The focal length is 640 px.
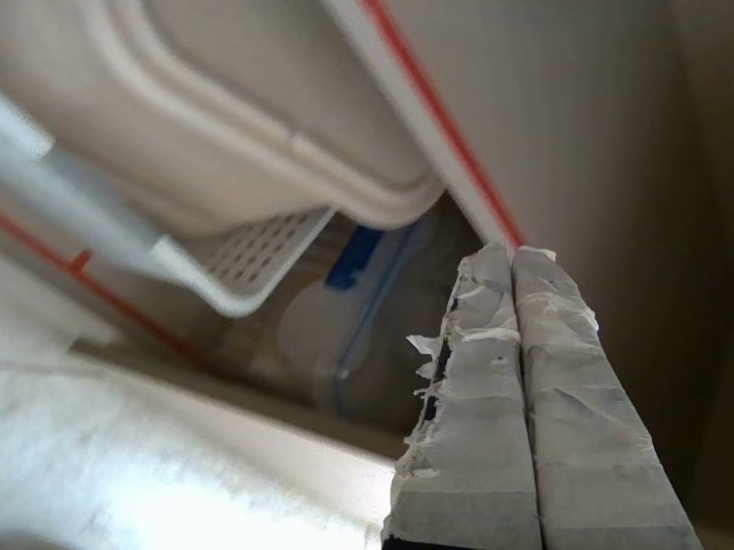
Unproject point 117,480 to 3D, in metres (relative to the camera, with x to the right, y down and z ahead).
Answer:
(-0.267, 0.223, 0.709)

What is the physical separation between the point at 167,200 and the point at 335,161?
7.31 inches

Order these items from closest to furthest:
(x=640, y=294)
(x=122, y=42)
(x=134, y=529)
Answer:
(x=122, y=42)
(x=640, y=294)
(x=134, y=529)

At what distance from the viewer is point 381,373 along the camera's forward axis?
21.31 inches

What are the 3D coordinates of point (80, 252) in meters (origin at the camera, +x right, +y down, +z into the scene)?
(-0.246, -0.019, 0.585)

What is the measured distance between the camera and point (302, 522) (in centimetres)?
89.4

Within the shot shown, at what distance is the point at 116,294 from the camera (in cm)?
62.7

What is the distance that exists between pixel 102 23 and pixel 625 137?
0.307 m

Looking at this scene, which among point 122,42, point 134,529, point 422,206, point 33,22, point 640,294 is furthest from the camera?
point 134,529

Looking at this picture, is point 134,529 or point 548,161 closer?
point 548,161

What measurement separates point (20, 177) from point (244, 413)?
220 mm

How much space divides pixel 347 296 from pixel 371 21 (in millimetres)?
327

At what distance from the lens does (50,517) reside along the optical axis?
2.174ft

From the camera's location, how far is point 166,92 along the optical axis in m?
0.296

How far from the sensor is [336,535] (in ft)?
3.089

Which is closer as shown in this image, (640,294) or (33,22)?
(33,22)

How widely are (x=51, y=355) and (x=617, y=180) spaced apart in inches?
21.82

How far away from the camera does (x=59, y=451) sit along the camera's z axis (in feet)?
2.190

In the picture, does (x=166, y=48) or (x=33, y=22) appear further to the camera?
(x=33, y=22)

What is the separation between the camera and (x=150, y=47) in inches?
11.34

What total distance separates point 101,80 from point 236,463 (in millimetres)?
586

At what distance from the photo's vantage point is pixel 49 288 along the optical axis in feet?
1.794

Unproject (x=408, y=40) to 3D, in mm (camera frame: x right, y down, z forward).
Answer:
(17, -93, 255)
